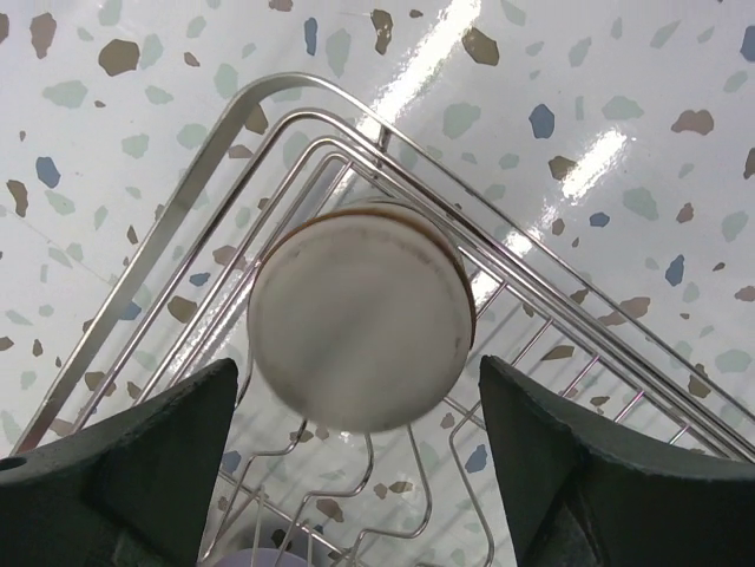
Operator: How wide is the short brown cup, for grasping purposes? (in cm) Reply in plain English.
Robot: The true width of the short brown cup is 6.6 centimetres.
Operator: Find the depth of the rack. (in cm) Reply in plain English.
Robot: The rack lies at roughly 13.0 centimetres from the camera.
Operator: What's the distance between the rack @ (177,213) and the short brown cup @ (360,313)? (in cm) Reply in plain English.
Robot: The distance from the rack to the short brown cup is 5.9 centimetres.
